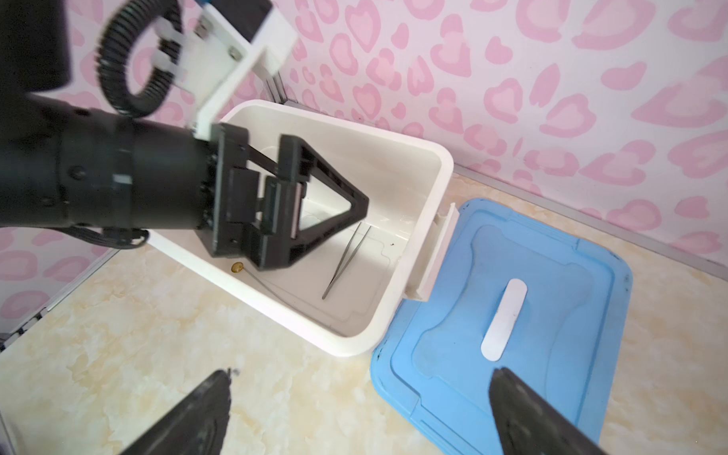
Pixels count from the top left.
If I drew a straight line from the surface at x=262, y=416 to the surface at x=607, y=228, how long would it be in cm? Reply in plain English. I get 57.2 cm.
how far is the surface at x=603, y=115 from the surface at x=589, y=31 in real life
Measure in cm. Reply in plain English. Estimated: 10.0 cm.
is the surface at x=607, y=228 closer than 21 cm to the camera no
